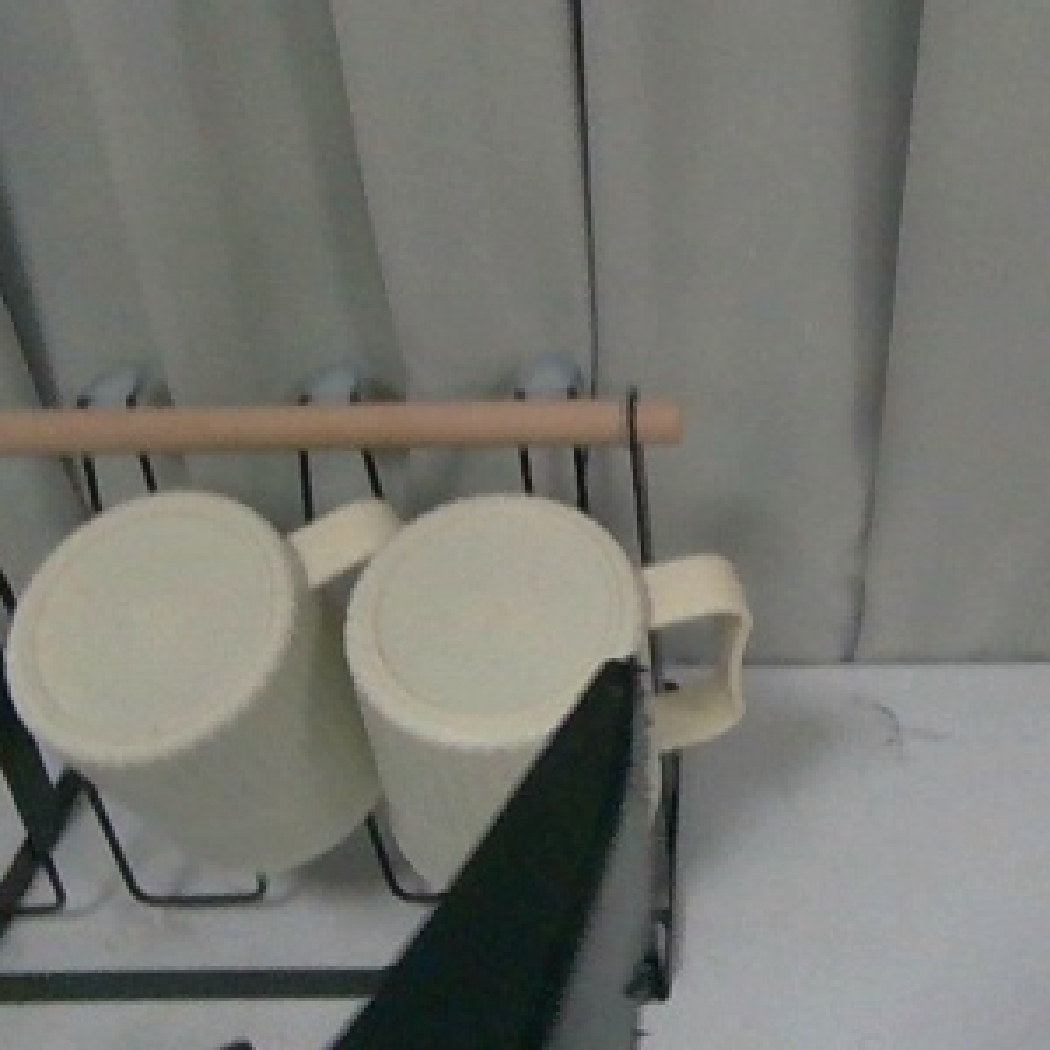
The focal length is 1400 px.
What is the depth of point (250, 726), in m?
0.346
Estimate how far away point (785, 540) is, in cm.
50.7
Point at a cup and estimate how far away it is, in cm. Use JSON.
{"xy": [495, 603], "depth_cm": 35.0}
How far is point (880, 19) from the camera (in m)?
0.398
